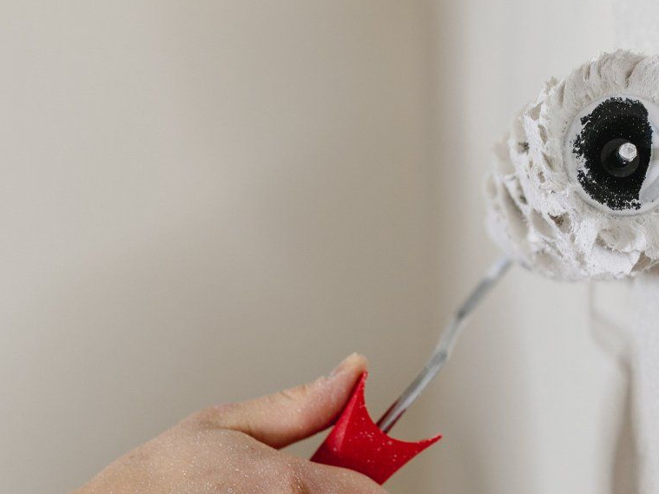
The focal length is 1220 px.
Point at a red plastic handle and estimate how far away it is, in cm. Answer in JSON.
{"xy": [362, 446], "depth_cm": 44.9}
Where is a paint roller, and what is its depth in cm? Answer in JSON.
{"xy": [563, 211], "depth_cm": 34.9}
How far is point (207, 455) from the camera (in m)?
0.438
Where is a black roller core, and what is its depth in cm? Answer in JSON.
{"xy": [614, 153], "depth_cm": 35.0}
